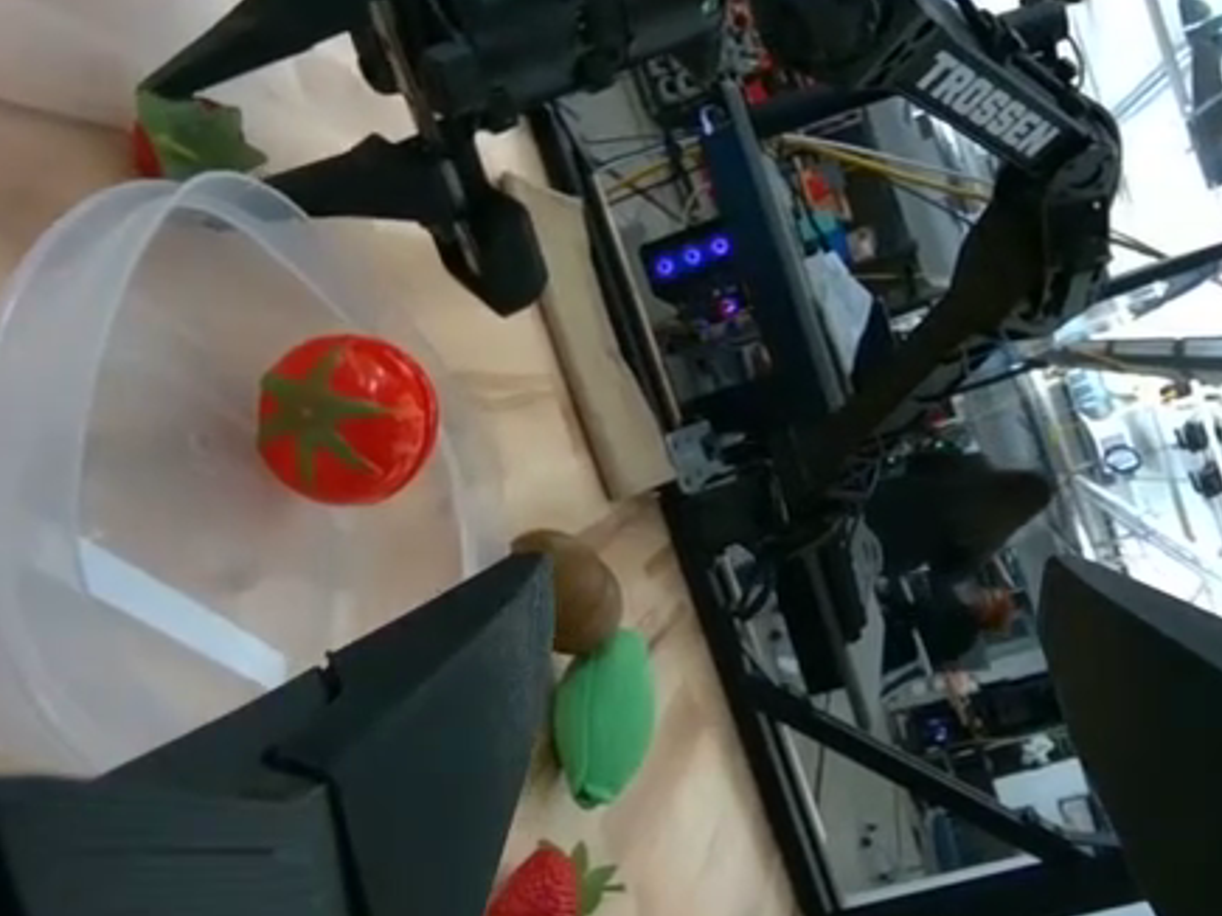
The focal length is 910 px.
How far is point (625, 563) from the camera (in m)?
0.570
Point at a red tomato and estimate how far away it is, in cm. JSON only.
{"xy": [346, 436], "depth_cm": 25.9}
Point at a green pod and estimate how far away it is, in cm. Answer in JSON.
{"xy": [608, 687], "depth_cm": 39.6}
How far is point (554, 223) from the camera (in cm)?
62.7
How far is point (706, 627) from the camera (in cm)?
66.9
